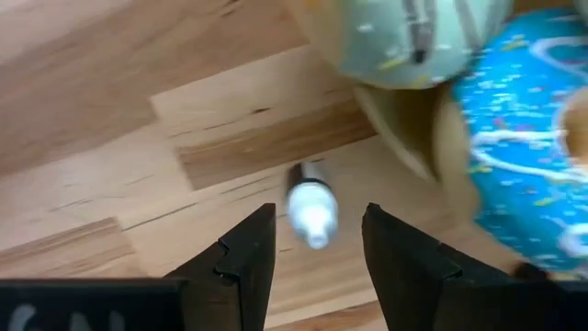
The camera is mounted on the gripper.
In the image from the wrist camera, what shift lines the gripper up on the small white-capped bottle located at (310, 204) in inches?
0.2 in left, 0.3 in up
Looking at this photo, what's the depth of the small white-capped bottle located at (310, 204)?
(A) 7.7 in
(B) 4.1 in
(B)
